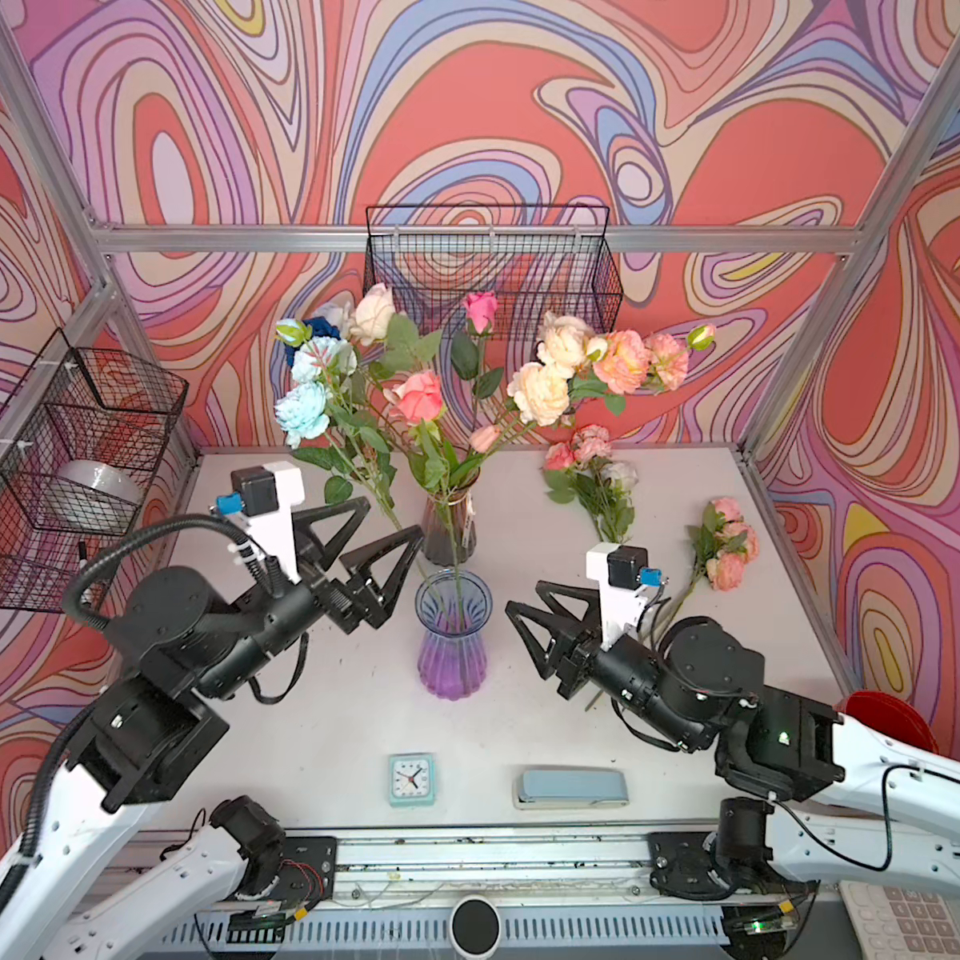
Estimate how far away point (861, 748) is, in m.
0.470
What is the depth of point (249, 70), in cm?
78.0
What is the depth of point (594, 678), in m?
0.547
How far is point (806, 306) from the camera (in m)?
1.049
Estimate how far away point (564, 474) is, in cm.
118.5
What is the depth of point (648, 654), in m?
0.534
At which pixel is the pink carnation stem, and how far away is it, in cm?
(627, 362), 70.6 cm
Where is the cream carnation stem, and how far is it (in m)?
(538, 390), 0.716 m
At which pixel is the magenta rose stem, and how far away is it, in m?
(482, 308), 0.784 m
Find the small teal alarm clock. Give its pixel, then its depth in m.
(411, 775), 0.801 m
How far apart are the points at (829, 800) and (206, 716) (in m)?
0.493
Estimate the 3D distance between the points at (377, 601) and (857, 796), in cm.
40.5
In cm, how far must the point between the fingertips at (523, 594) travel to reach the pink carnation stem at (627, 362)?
31.4
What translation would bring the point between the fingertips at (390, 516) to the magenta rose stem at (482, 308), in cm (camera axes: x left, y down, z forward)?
-9.8, -27.4, 25.3
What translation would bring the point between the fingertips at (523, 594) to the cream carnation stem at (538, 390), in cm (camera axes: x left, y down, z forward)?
-3.2, -23.5, 10.2
